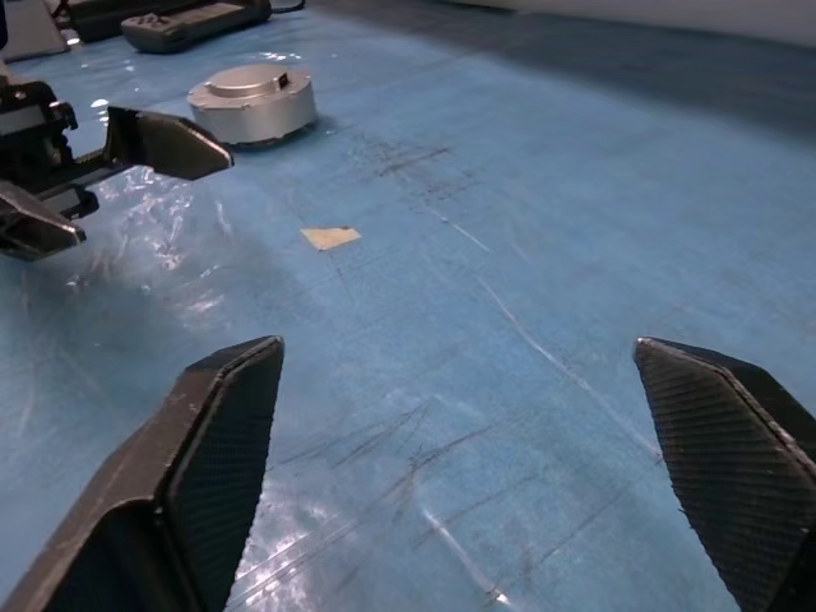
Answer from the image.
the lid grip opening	89 mm
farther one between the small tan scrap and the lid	The lid
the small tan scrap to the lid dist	152 mm
